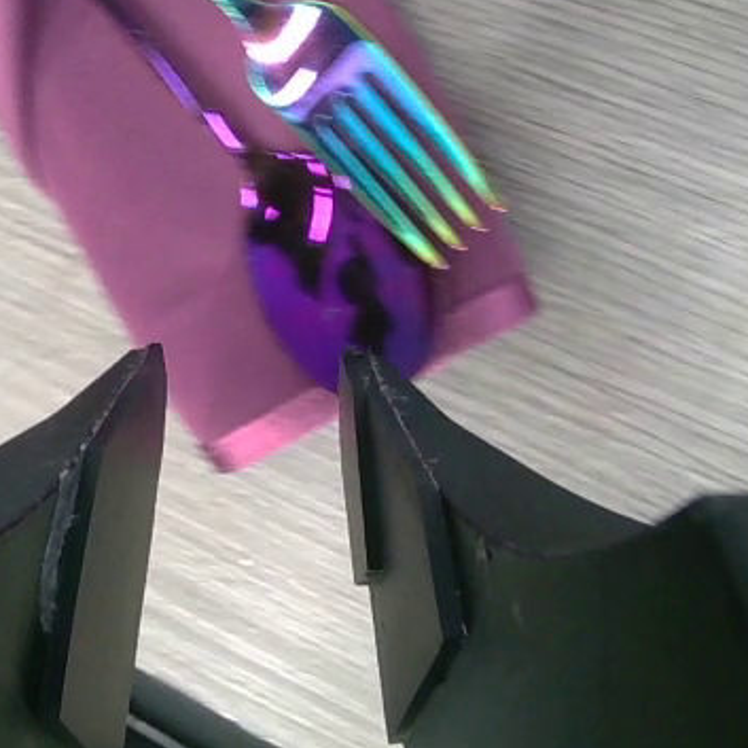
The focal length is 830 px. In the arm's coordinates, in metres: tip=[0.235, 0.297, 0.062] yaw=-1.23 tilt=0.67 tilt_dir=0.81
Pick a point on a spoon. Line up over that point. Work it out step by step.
Spoon: pixel (331, 274)
Spot straight below the gripper: (298, 328)
Gap right in the image ≈ 0.007 m
Gap up in the image ≈ 0.013 m
Image right, in the arm's axes = (cos(yaw), sin(yaw)) = (cos(-1.23), sin(-1.23)) = (0.334, -0.942)
Image up, in the arm's axes = (-sin(yaw), cos(yaw)) = (0.942, 0.334)
Move = gap right × image right + gap up × image up = 0.007 × (0.334, -0.942) + 0.013 × (0.942, 0.334) = (0.015, -0.002) m
New position = tip + move = (0.235, 0.297) + (0.015, -0.002) = (0.250, 0.295) m
Length of the move = √(0.015² + (-0.002)²) = 0.015 m
Lined up before the move (within 0.02 m)? 0.015 < 0.02, so yes
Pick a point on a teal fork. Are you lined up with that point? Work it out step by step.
Teal fork: pixel (354, 113)
Spot straight below the gripper: (298, 328)
Gap right in the image ≈ 0.009 m
Gap up in the image ≈ 0.044 m
Image right, in the arm's axes = (cos(yaw), sin(yaw)) = (cos(-1.23), sin(-1.23)) = (0.334, -0.942)
Image up, in the arm's axes = (-sin(yaw), cos(yaw)) = (0.942, 0.334)
Move = gap right × image right + gap up × image up = 0.009 × (0.334, -0.942) + 0.044 × (0.942, 0.334) = (0.044, 0.006) m
New position = tip + move = (0.235, 0.297) + (0.044, 0.006) = (0.279, 0.303) m
Length of the move = √(0.044² + 0.006²) = 0.044 m
Lined up (within 0.02 m)? 0.044 ≥ 0.02, so no
